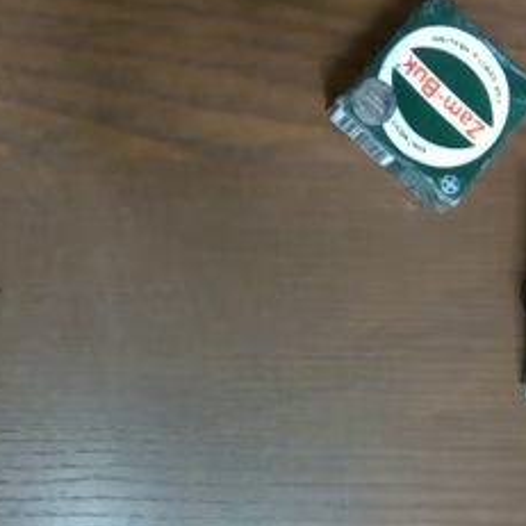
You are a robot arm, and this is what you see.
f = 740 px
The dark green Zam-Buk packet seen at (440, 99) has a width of 6.2 centimeters.
